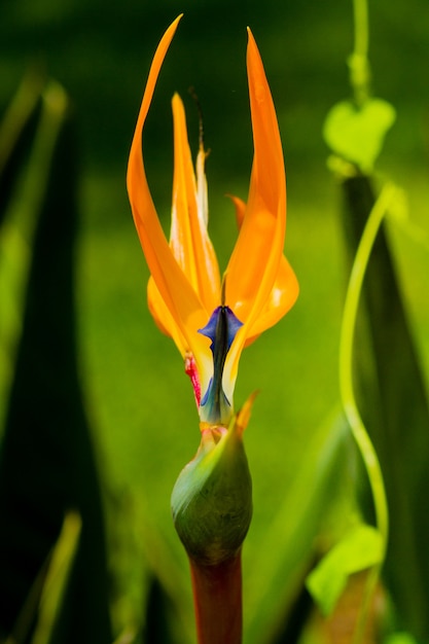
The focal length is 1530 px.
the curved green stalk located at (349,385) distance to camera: 0.58 m
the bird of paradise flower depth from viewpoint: 0.47 m
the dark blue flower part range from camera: 0.44 m
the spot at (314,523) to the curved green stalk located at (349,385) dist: 0.13 m
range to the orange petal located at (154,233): 0.43 m
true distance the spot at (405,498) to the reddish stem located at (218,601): 0.18 m
